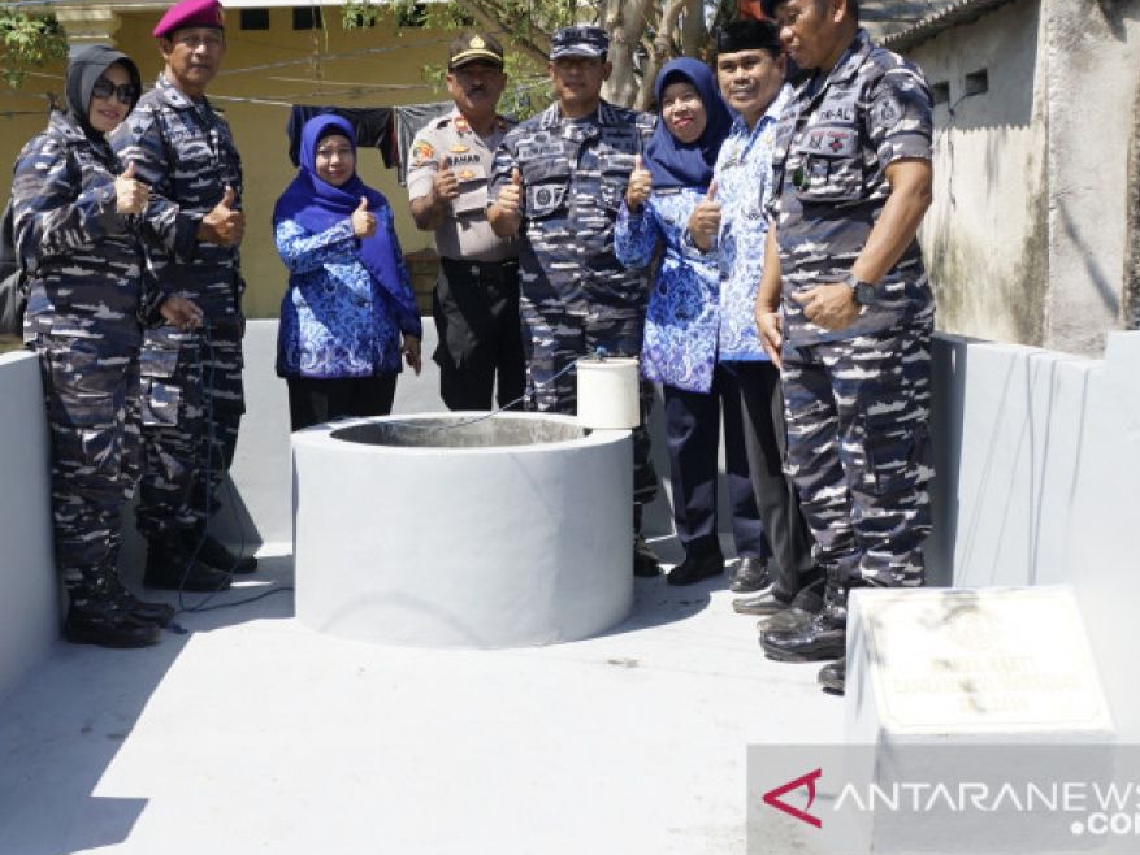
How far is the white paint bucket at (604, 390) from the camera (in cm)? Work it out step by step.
Edge pixels: (608, 358), (608, 430)
True span ~ 24.3 cm
Span in the image = 430 - 358 = 72 px
Focal length ~ 1460 px
Depth = focal length * true span / span in the image = 1460 * 24.3 / 72 = 492.8 cm
